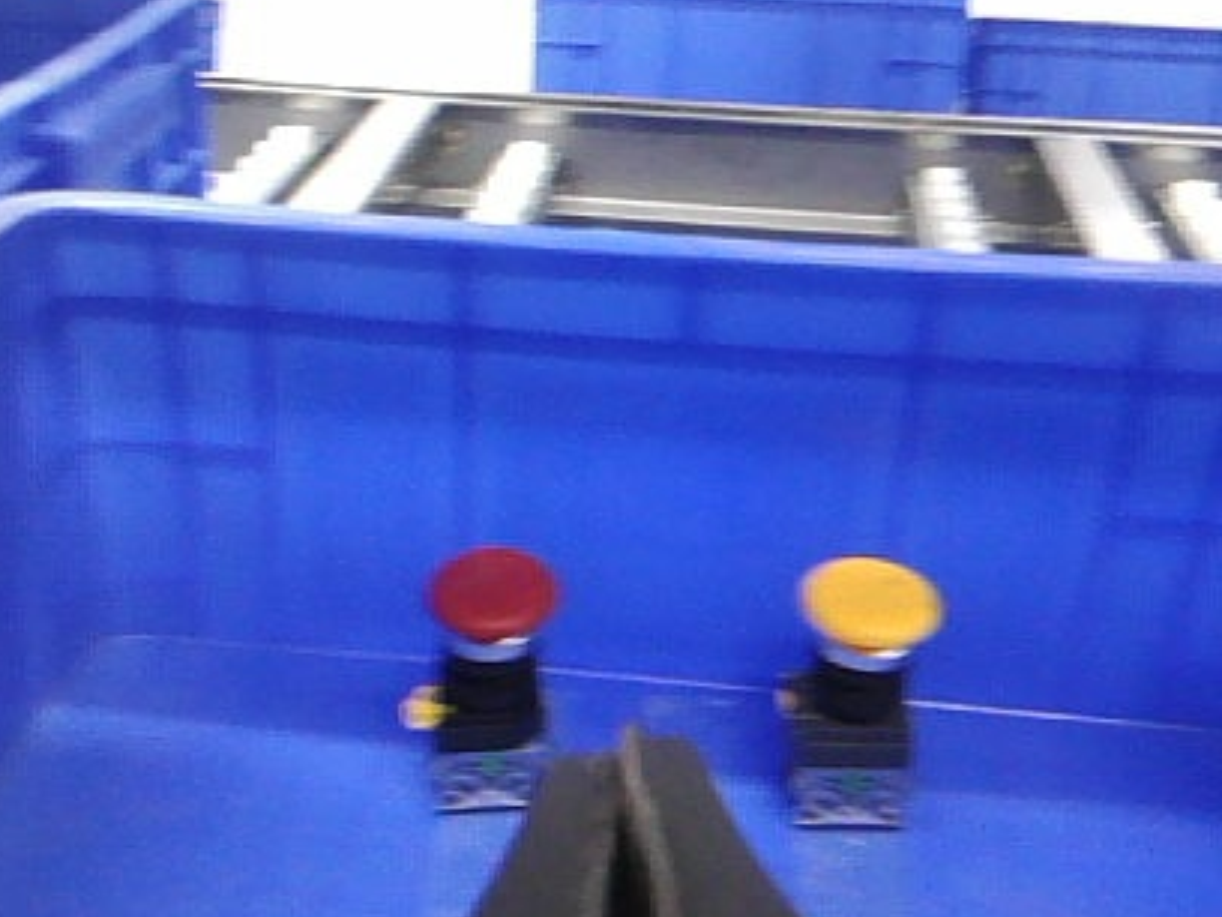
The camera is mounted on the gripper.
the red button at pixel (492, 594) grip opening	3.5 centimetres
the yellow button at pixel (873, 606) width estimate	3.8 centimetres
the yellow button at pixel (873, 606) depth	40.3 centimetres
